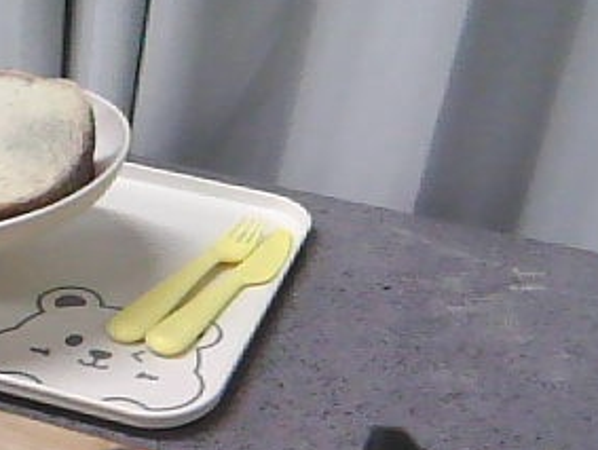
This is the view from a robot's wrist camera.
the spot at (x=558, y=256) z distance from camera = 0.702 meters
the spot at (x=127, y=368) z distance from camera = 0.515 meters
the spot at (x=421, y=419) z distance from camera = 0.518 meters
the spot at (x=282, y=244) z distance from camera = 0.647 meters
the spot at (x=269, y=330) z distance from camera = 0.571 meters
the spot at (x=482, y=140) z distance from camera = 0.749 meters
